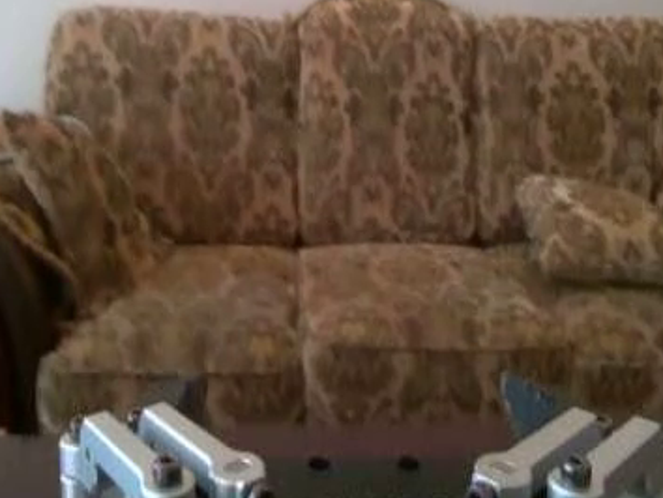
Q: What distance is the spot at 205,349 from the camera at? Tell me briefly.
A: I'd say 4.0 feet.
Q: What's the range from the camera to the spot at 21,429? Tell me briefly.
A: Approximately 4.1 feet.
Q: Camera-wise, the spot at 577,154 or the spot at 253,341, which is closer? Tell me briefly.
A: The spot at 253,341.
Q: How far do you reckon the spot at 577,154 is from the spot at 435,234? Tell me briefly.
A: About 1.5 feet, straight-line.
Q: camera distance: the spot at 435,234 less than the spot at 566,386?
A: nope
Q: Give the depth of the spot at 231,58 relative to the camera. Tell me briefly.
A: Depth: 5.7 feet.
